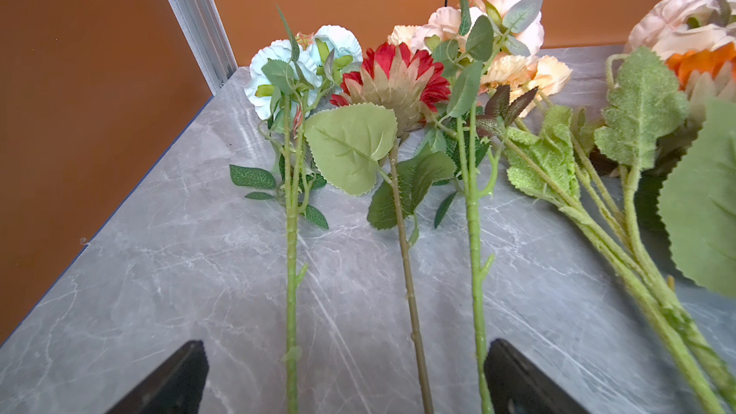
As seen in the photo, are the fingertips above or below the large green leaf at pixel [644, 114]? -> The fingertips appear below the large green leaf at pixel [644, 114] in the photo.
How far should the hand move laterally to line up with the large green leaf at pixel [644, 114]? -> Close to 17.8 centimeters right.
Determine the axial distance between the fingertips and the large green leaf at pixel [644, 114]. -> 11.4 centimeters ahead.
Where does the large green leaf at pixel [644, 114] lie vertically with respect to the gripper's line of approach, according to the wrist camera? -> About 4.6 centimeters up.
